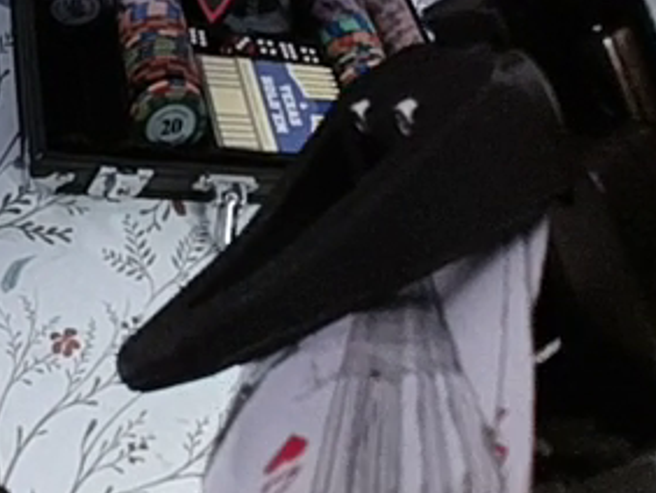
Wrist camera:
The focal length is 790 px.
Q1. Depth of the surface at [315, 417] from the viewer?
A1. 8.7 cm

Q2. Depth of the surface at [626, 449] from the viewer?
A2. 12.8 cm

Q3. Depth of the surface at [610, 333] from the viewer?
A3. 13.0 cm

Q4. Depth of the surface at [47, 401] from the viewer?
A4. 32.0 cm

